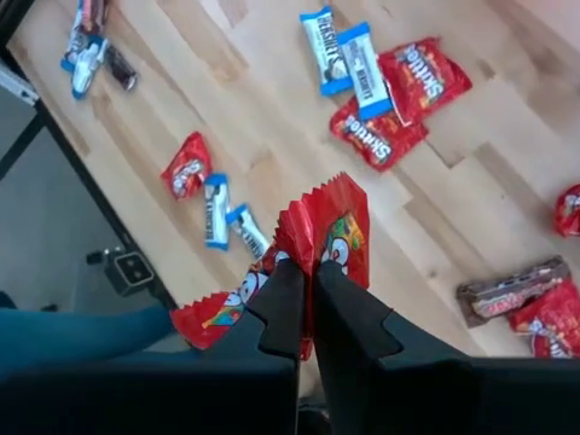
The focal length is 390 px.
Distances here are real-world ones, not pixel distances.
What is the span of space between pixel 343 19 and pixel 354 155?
14.4 cm

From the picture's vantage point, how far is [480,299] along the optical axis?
0.375 meters

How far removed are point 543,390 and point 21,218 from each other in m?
2.176

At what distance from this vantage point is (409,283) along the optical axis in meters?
0.416

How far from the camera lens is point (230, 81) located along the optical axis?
18.41 inches

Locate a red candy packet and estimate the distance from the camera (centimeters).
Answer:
(324, 230), 11.4 centimeters

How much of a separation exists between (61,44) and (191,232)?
34.4 cm

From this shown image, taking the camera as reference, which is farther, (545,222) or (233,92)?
(233,92)

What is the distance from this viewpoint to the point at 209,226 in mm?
479

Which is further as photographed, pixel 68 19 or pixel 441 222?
pixel 68 19

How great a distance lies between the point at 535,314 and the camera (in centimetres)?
35.8

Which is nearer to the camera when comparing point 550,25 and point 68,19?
point 550,25

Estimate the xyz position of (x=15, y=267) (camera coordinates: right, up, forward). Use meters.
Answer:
(-1.319, -0.240, 1.827)

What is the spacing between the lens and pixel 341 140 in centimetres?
42.9

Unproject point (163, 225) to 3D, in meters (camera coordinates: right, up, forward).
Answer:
(-0.168, -0.010, 0.515)

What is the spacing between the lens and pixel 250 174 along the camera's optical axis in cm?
46.8

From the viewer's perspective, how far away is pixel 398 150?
403 mm

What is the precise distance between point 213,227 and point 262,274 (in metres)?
0.368
